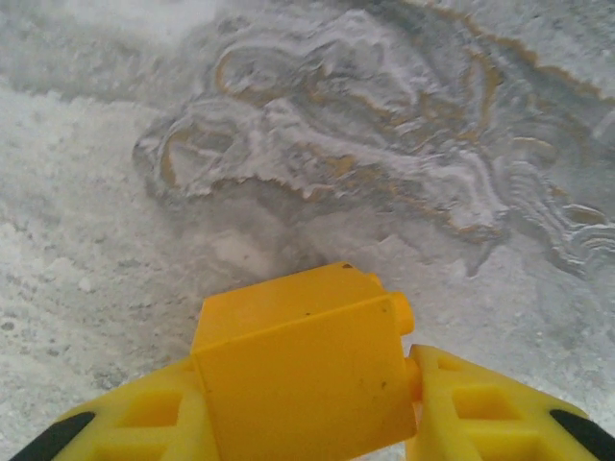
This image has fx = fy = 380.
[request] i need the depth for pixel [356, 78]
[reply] 10.1 cm
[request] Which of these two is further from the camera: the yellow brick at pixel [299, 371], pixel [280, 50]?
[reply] Pixel [280, 50]
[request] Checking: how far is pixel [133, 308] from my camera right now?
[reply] 9.8 cm
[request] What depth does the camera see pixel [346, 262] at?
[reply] 10.4 cm
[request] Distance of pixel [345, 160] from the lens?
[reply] 10.3 cm
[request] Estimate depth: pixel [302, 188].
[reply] 10.2 cm
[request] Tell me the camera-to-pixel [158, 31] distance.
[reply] 9.1 cm
